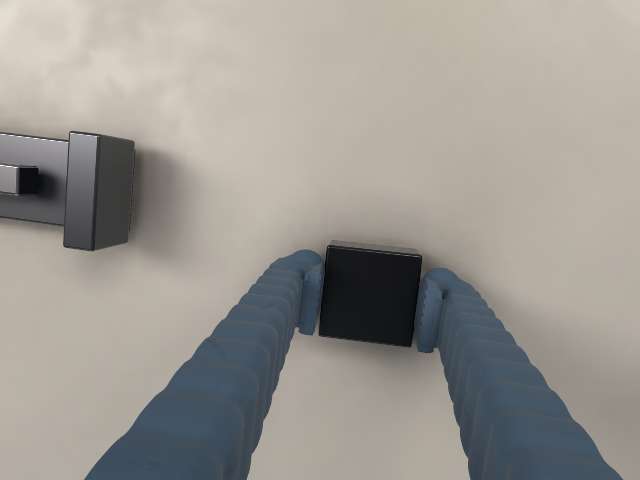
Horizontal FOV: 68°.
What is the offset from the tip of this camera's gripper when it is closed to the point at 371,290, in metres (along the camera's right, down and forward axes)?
(0.001, -0.005, -0.002)

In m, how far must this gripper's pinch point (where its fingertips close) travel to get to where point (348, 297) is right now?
0.013

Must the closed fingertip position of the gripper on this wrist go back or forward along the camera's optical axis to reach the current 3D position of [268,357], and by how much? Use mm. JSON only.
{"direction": "back", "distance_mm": 150}

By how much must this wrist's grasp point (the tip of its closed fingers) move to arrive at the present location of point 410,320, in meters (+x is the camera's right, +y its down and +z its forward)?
(0.026, 0.014, -0.002)

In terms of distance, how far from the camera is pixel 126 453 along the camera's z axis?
0.285ft

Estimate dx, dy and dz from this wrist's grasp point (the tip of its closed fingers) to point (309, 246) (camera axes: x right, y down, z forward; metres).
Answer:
(-0.038, -0.032, 0.030)

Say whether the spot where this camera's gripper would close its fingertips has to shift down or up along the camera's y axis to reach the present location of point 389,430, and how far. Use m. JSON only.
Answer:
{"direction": "down", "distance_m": 0.099}

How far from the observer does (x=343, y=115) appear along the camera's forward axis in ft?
1.038

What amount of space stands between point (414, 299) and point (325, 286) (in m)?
0.056

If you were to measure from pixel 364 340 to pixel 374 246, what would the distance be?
0.199 ft

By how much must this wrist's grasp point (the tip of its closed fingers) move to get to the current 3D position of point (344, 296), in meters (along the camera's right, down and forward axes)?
(-0.016, -0.001, 0.000)

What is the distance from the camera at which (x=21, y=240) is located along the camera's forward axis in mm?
350

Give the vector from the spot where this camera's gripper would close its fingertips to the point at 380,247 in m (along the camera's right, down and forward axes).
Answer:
(0.008, -0.032, 0.010)

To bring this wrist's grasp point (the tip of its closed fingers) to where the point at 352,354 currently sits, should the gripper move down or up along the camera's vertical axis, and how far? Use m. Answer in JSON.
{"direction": "down", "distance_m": 0.044}

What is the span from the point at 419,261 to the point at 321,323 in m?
0.073

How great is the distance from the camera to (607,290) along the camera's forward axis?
0.312 m

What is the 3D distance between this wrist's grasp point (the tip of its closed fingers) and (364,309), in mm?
8

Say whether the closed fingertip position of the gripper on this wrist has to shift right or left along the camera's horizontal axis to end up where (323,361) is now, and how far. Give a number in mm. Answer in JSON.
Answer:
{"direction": "left", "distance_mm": 29}

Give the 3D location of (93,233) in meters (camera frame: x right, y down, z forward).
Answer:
(-0.135, -0.004, 0.283)

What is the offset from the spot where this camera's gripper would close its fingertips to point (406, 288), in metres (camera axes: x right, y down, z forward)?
(0.023, -0.007, -0.004)
